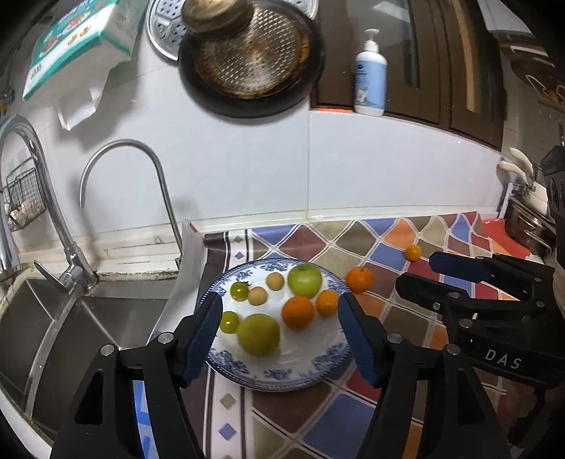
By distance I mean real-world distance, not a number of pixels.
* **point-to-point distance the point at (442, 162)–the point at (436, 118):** 0.132 metres
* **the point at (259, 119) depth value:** 0.315 metres
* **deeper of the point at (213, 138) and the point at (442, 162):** the point at (442, 162)
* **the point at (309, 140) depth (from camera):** 0.343 metres
